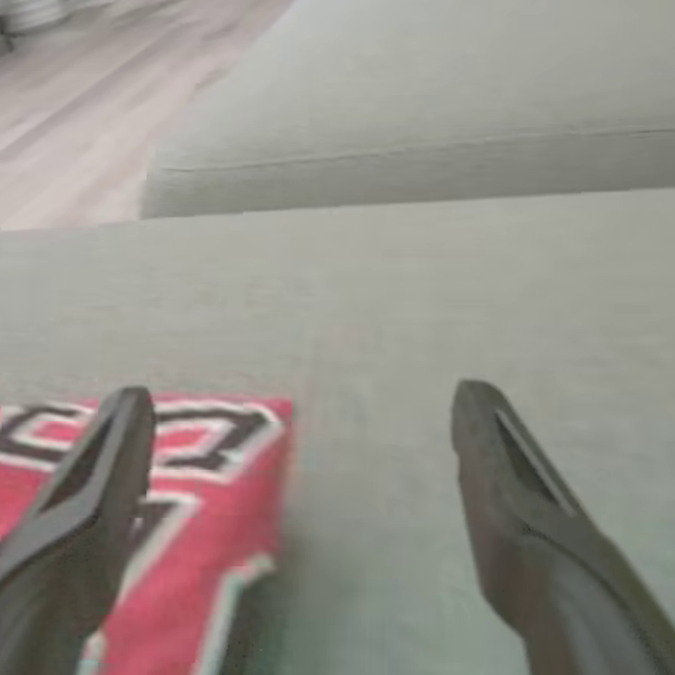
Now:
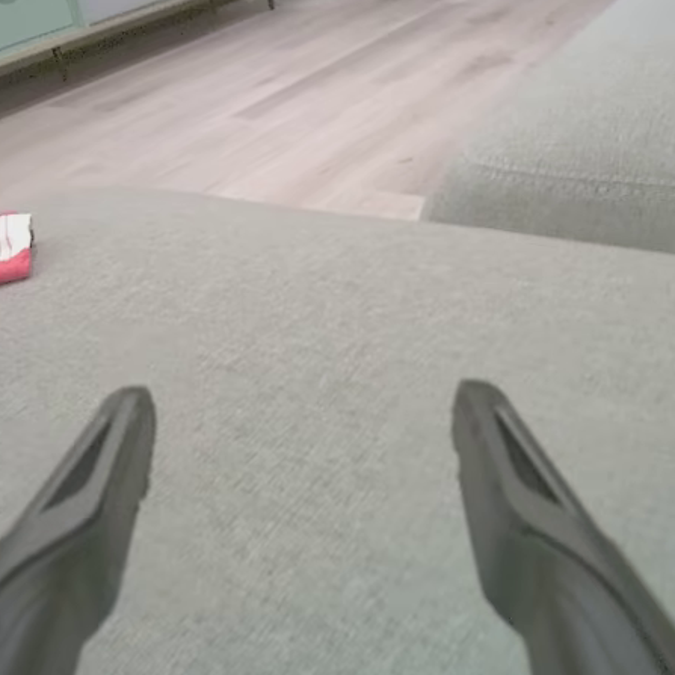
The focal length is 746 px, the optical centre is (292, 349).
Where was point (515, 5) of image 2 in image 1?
[243, 17]
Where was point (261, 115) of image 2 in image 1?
[17, 157]
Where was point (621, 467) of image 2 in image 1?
[191, 348]
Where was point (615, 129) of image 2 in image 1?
[264, 122]
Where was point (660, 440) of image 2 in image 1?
[219, 326]
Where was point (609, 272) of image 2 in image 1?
[222, 230]
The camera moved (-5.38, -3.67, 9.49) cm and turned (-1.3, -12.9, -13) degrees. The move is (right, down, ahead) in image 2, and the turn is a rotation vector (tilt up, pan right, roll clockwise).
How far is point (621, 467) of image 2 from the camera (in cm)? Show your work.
Match in image 1: (191, 348)
Lens distortion: small
Corrected for the turn = (191, 348) rotated by (1.3, 12.9, 13) degrees = (363, 328)
Disparity in x = 363 - 621 = -258 px
Pixels from centre = 363 - 292 = 71 px
Depth = (focal length · move right - pixels from centre · move ahead) / disparity = (746 · (-5.38) - 71 · 9.49) / (-258) = (-4013.48 - 673.79) / (-258) = -4687.27 / (-258) = 18.2 cm
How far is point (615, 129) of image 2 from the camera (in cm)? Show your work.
Match in image 1: (264, 122)
Lens distortion: small
Corrected for the turn = (264, 122) rotated by (1.3, 12.9, 13) degrees = (489, 116)
Disparity in x = 489 - 615 = -126 px
Pixels from centre = 489 - 292 = 197 px
Depth = (focal length · move right - pixels from centre · move ahead) / disparity = (746 · (-5.38) - 197 · 9.49) / (-126) = (-4013.48 - 1869.53) / (-126) = -5883.01 / (-126) = 46.7 cm
